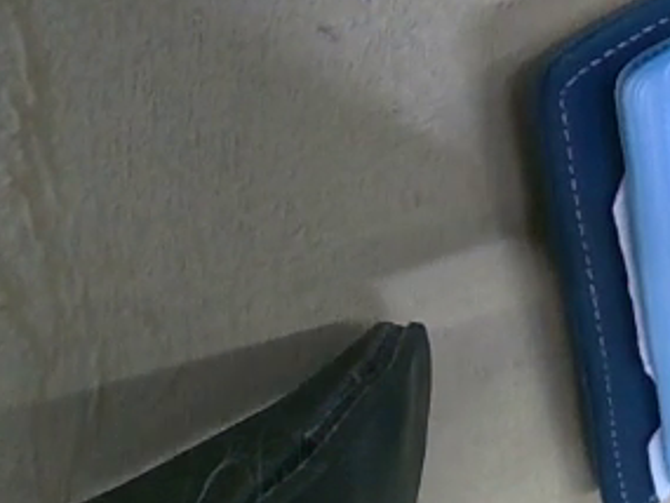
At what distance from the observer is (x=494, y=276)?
16.3 cm

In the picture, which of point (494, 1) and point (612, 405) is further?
point (612, 405)

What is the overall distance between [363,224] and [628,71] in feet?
0.145

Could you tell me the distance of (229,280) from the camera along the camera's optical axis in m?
0.142

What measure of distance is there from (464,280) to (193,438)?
0.148ft

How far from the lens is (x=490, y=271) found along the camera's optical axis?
0.162 meters

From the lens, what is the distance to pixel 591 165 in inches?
5.75

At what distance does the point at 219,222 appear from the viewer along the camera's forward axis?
0.138 m

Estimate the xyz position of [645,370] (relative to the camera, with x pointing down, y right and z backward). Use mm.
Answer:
(21, 54, -172)

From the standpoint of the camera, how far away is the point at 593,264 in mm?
155

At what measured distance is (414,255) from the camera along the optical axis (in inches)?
6.07

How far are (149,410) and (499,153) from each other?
0.060m

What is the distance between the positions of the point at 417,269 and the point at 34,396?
5.3 centimetres

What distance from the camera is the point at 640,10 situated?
144 mm

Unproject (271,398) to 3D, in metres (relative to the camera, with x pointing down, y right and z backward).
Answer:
(0.021, -0.008, -0.154)

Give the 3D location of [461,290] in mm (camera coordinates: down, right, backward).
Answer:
(6, 20, -161)

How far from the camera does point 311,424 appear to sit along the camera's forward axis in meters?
0.104

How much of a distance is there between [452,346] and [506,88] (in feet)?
0.143

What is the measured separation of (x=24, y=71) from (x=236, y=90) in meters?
0.023
